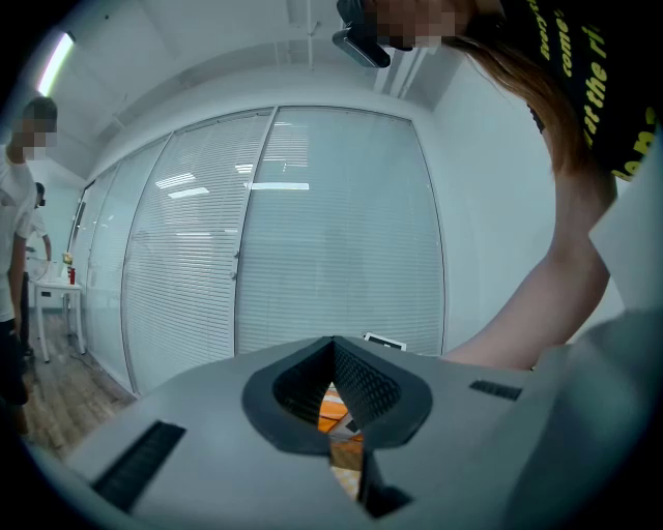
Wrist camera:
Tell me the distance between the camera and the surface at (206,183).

76.7 cm

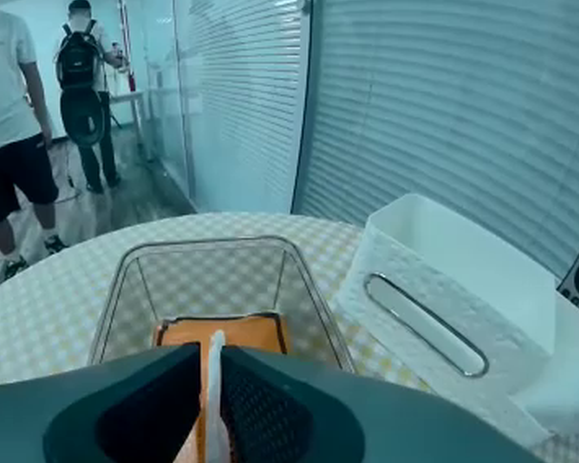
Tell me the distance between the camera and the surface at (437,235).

29.2 cm

